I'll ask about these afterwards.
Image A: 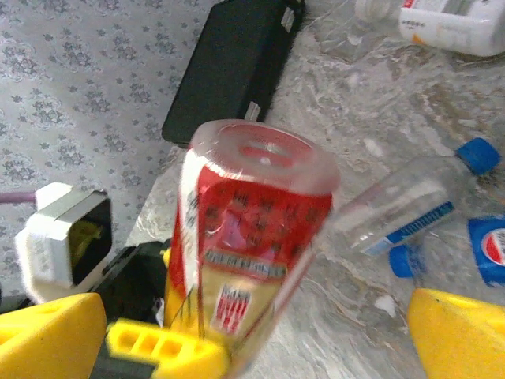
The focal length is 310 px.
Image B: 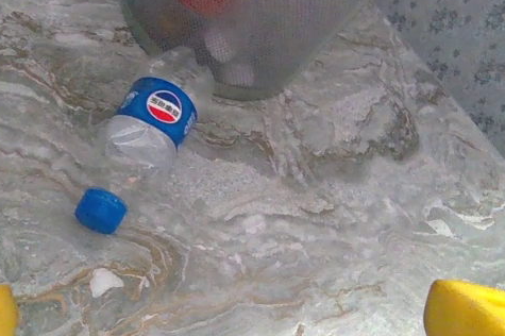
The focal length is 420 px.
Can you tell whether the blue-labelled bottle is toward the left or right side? left
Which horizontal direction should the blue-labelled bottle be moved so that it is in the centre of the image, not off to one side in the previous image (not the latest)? left
